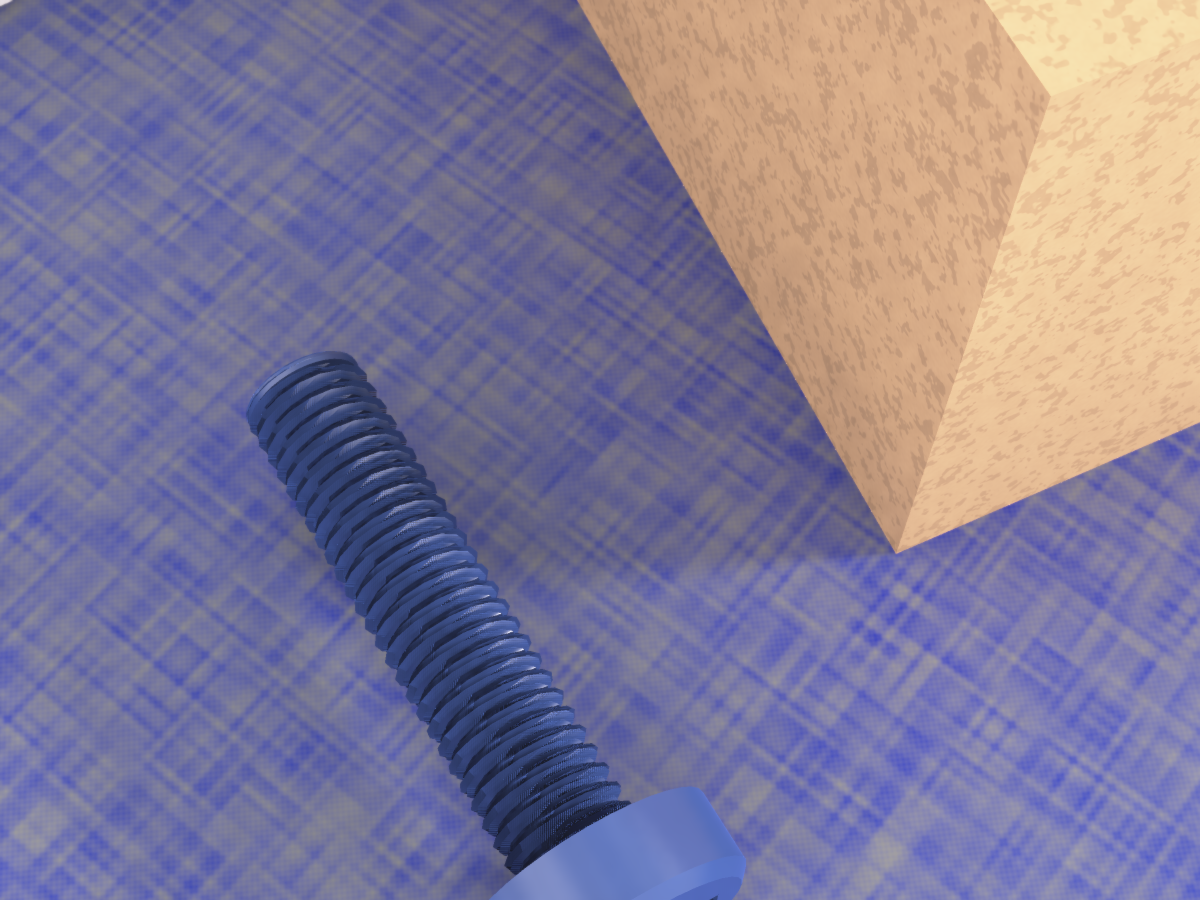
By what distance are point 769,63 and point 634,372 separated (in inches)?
2.58

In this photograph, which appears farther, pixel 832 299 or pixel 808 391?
pixel 808 391

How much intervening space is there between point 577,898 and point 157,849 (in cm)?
7.5

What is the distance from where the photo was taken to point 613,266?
347 millimetres

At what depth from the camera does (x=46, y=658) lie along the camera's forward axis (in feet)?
1.030

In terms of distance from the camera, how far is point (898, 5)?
0.243 metres

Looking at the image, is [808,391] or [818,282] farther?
[808,391]

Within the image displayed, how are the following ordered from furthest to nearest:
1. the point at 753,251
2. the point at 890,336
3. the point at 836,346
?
the point at 753,251 → the point at 836,346 → the point at 890,336

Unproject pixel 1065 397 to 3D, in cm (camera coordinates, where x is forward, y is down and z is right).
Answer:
(29.6, -0.8, 6.8)

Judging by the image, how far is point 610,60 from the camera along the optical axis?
36.7 centimetres

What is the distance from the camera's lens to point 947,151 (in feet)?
0.807

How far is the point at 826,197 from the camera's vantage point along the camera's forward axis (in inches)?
11.46

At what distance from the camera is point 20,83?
1.193ft

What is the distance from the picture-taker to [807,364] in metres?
0.328

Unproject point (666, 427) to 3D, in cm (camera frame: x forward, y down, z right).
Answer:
(33.3, -0.4, 1.1)

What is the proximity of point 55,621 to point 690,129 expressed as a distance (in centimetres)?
13.1

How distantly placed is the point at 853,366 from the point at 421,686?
0.081m
